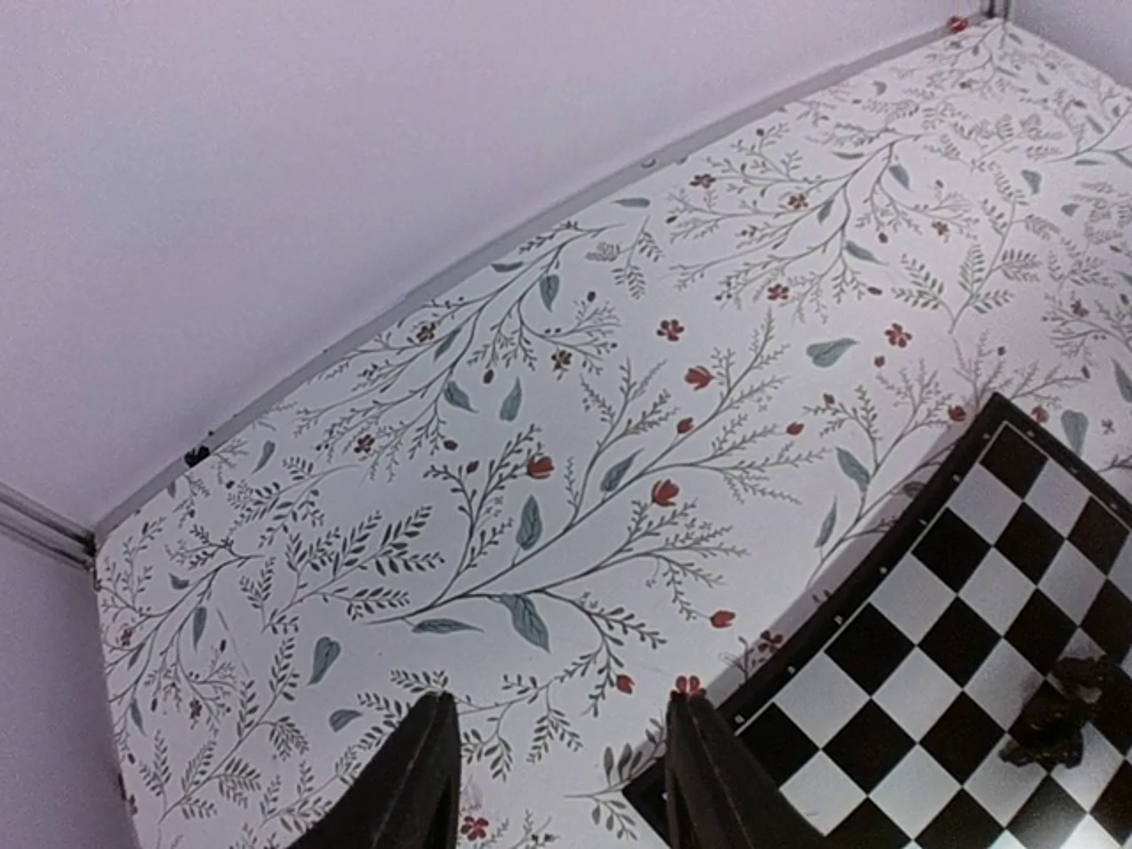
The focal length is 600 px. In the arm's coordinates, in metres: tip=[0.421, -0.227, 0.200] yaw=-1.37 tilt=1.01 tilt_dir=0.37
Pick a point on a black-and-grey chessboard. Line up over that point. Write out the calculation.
Black-and-grey chessboard: pixel (878, 717)
Going straight down, the gripper lands at: (669, 735)
Gap right in the image ≈ 0.095 m
Gap up in the image ≈ -0.004 m
Image right, in the arm's axes = (cos(yaw), sin(yaw)) = (cos(-1.37), sin(-1.37)) = (0.199, -0.980)
Image up, in the arm's axes = (-sin(yaw), cos(yaw)) = (0.980, 0.199)
Move = gap right · image right + gap up · image up = 0.095 · (0.199, -0.980) + (-0.004) · (0.980, 0.199) = (0.015, -0.094) m
New position = tip + move = (0.421, -0.227) + (0.015, -0.094) = (0.436, -0.321) m
Length of the move = √(0.015² + (-0.094)²) = 0.095 m
Lined up before the move (within 0.02 m)? 0.095 ≥ 0.02, so no
